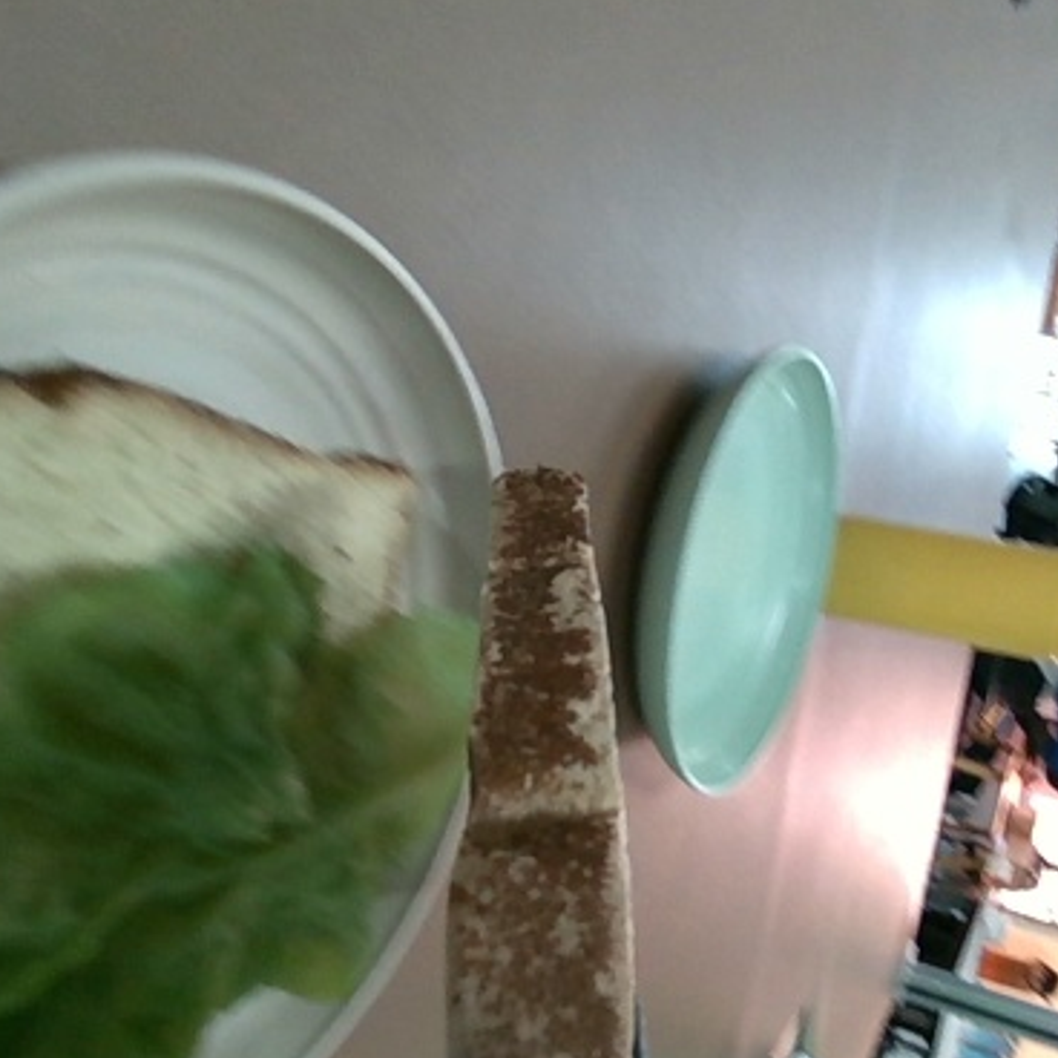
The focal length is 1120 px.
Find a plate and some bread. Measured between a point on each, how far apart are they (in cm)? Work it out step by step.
Plate: at (199, 280), depth: about 20.7 cm
Bread: at (536, 955), depth: about 12.2 cm
Offset in the image plane: about 12.4 cm
Depth offset = 20.7 - 12.2 = 8.5 cm
Total distance = sqrt(offset in the image plane^2 + depth offset^2) = sqrt(12.4^2 + 8.5^2) = 15.0 cm
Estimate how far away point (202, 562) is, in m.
0.209
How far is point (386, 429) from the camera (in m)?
0.261
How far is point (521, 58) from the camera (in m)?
0.299
